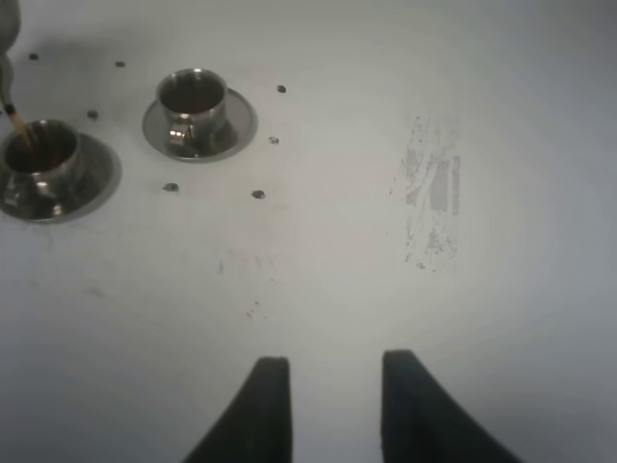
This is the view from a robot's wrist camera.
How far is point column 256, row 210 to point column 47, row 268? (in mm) 154 mm
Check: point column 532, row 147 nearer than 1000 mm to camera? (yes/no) yes
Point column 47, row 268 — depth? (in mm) 414 mm
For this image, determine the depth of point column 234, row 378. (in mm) 365 mm
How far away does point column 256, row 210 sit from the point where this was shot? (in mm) 448 mm
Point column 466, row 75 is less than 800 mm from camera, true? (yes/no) yes
